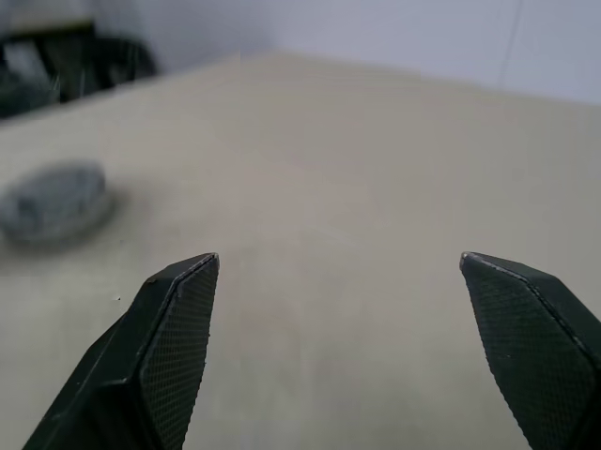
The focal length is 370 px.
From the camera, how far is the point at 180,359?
2.87 inches

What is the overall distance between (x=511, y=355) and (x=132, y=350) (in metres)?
0.075

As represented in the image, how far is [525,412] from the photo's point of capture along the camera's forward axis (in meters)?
0.073

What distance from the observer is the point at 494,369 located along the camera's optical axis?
0.278 ft

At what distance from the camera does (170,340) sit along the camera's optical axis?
68mm

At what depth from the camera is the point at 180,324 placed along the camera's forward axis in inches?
2.88

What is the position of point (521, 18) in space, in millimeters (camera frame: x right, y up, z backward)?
(304, 280, -499)

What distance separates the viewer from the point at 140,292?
7.2 centimetres

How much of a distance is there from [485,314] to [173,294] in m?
0.072

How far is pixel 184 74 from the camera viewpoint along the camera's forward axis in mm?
795

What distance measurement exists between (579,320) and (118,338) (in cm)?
7.9

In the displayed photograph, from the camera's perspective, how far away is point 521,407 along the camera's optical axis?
74mm

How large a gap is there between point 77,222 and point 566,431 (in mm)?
317

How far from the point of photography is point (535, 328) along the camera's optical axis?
0.070m

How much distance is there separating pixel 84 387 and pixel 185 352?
0.021 metres

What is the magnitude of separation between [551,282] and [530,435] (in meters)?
0.030

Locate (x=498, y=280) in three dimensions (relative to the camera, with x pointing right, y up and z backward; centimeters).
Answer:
(4.5, -1.3, -8.3)

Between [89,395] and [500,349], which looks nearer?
[89,395]

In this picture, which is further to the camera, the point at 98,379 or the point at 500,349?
the point at 500,349

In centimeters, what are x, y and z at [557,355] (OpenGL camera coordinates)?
(4.5, -2.3, -6.4)
